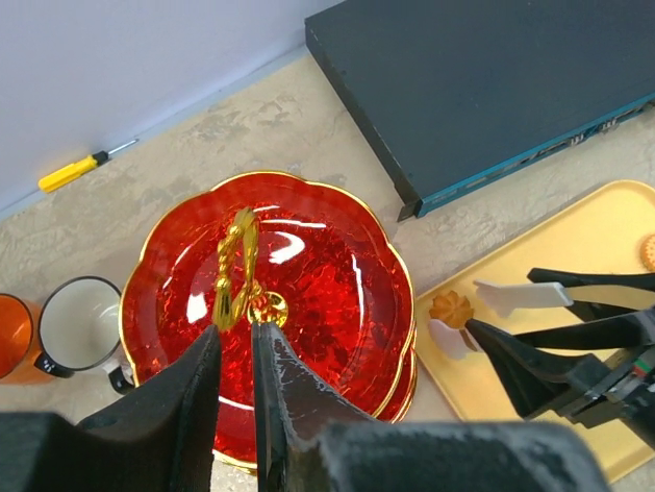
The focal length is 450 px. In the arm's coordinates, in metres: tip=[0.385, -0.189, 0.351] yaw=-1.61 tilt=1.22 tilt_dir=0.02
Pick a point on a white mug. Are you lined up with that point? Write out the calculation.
White mug: pixel (79, 338)
Spot straight below the gripper: (302, 400)
Error right in the picture ≈ -0.219 m
Error up in the picture ≈ 0.057 m
Picture right, in the arm's axes = (cos(yaw), sin(yaw)) = (cos(-1.61), sin(-1.61)) = (-0.039, -0.999)
Picture up, in the arm's axes = (-sin(yaw), cos(yaw)) = (0.999, -0.039)
Move = error right × picture right + error up × picture up = -0.219 × (-0.039, -0.999) + 0.057 × (0.999, -0.039) = (0.065, 0.217) m
New position = tip + move = (0.385, -0.189) + (0.065, 0.217) = (0.450, 0.028) m
Length of the move = √(0.065² + 0.217²) = 0.227 m
Lined up (within 0.02 m)? 0.227 ≥ 0.02, so no
